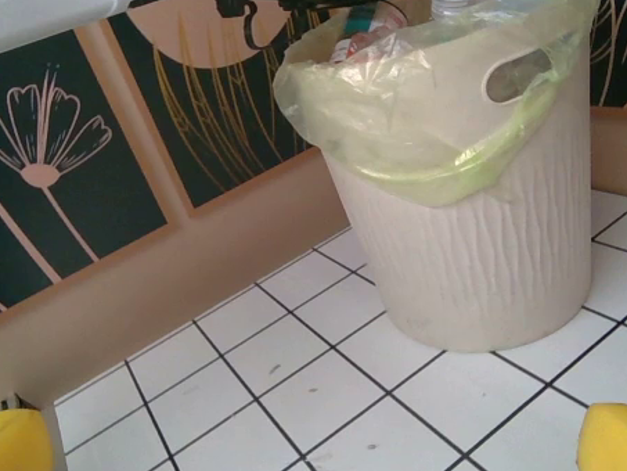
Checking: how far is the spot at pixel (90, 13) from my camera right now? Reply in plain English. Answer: 346 mm.
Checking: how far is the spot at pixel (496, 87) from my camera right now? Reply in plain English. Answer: 372 mm.
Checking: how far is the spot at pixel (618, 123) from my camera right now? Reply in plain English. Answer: 642 mm.
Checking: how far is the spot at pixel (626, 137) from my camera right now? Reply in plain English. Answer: 641 mm.
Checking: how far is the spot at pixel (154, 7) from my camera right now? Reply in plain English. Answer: 687 mm.
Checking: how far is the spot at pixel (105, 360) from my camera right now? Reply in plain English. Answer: 767 mm.
